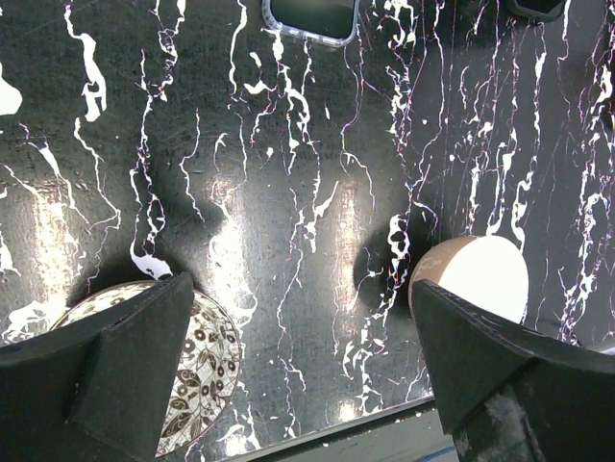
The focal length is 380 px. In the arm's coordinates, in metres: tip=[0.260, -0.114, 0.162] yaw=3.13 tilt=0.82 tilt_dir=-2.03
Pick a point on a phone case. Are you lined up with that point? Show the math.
Phone case: at (274, 24)
Spot straight below the gripper: (220, 232)
Error right in the picture ≈ 0.040 m
Error up in the picture ≈ 0.153 m
Picture right, in the arm's axes = (cos(yaw), sin(yaw)) = (cos(3.13), sin(3.13)) = (-1.000, 0.012)
Picture up, in the arm's axes = (-sin(yaw), cos(yaw)) = (-0.012, -1.000)
Move = error right × picture right + error up × picture up = 0.040 × (-1.000, 0.012) + 0.153 × (-0.012, -1.000) = (-0.042, -0.153) m
New position = tip + move = (0.260, -0.114) + (-0.042, -0.153) = (0.218, -0.267) m
Distance to move = √((-0.042)² + (-0.153)²) = 0.159 m
Lined up (within 0.02 m)? 0.159 ≥ 0.02, so no
